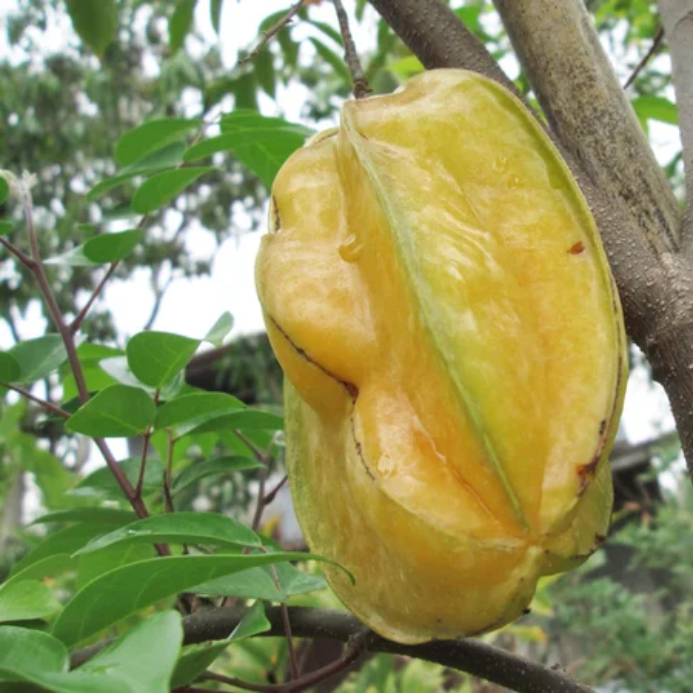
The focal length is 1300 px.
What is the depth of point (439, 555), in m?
0.24
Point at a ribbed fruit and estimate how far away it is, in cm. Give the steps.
Pixel: (442, 356)
Opposite edges: (424, 74), (465, 633)
Size in pixels = sqrt((465 - 424)^2 + (633 - 74)^2) = 561 px
True size ≈ 11.2 cm
Distance from the camera = focal length * true size / size in pixels = 1300 * 11.2 / 561 = 26.0 cm
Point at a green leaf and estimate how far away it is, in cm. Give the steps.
Pixel: (150, 587)
Opposite edges: (54, 624), (322, 559)
Size in pixels = sqrt((322 - 54)^2 + (624 - 559)^2) = 276 px
True size ≈ 4.7 cm
Distance from the camera = focal length * true size / size in pixels = 1300 * 4.7 / 276 = 22.1 cm
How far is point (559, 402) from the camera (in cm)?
25.4
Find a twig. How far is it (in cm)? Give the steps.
Pixel: (71, 347)
Opposite edges: (19, 184), (139, 516)
Size in pixels = sqrt((139 - 19)^2 + (516 - 184)^2) = 353 px
True size ≈ 9.1 cm
Distance from the camera = focal length * true size / size in pixels = 1300 * 9.1 / 353 = 33.5 cm
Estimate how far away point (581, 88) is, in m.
0.30
